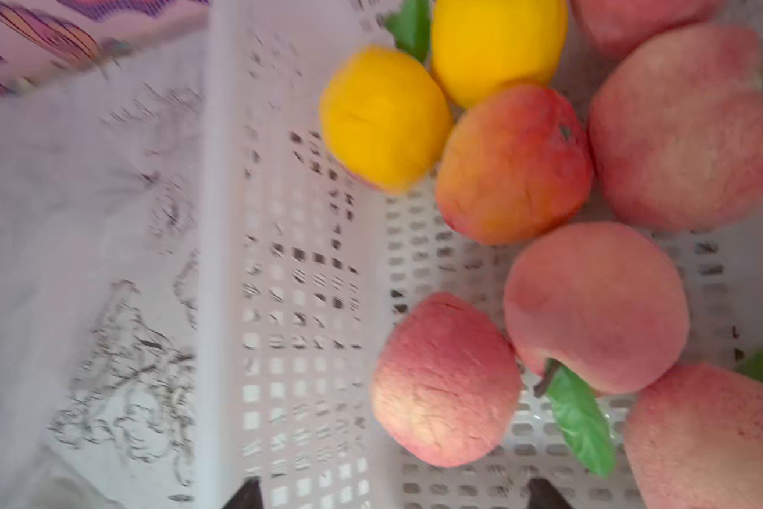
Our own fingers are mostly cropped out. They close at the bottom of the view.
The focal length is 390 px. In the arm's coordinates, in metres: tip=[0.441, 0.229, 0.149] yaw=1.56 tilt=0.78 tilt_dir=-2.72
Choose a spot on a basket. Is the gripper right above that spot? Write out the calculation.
Basket: pixel (292, 302)
Spot straight below the gripper: (462, 455)
Gap right in the image ≈ -0.078 m
Gap up in the image ≈ 0.062 m
Image right, in the arm's axes = (cos(yaw), sin(yaw)) = (cos(1.56), sin(1.56)) = (0.011, 1.000)
Image up, in the arm's axes = (-sin(yaw), cos(yaw)) = (-1.000, 0.011)
Move = gap right × image right + gap up × image up = -0.078 × (0.011, 1.000) + 0.062 × (-1.000, 0.011) = (-0.063, -0.077) m
Target = tip + move = (0.441, 0.229) + (-0.063, -0.077) = (0.378, 0.152) m
Length of the move = √((-0.063)² + (-0.077)²) = 0.099 m
Lined up (within 0.02 m)? 0.099 ≥ 0.02, so no
